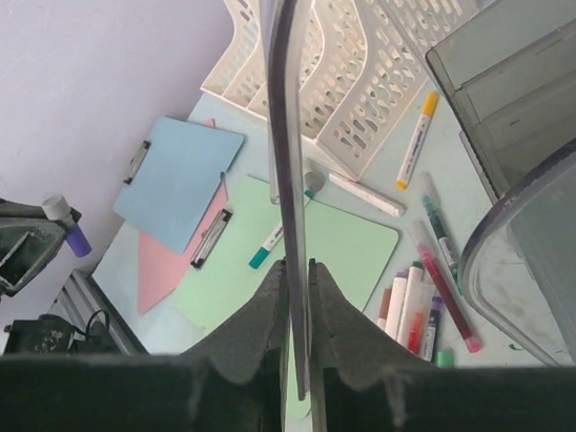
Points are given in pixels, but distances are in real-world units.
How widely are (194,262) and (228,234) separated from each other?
68mm

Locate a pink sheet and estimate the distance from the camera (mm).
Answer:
(171, 270), 718 mm

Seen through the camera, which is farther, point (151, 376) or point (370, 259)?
point (370, 259)

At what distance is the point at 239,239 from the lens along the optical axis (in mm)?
642

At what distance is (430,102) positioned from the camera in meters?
0.515

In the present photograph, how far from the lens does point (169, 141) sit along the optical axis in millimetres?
891

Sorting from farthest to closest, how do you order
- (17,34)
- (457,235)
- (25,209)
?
(17,34), (457,235), (25,209)

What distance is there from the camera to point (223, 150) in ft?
2.510

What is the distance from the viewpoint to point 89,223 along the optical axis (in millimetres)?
945

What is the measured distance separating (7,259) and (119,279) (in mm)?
435

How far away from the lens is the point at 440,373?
1.28 inches

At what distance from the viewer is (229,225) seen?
0.670m

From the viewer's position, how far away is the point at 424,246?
44.4 cm

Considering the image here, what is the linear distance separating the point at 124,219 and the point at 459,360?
0.786m

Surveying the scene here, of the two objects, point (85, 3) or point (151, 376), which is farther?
point (85, 3)

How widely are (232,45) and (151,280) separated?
39.8 centimetres

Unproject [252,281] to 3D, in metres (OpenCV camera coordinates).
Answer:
(-0.045, 0.084, 0.585)

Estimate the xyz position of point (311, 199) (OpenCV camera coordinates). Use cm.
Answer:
(3.1, -2.1, 58.1)
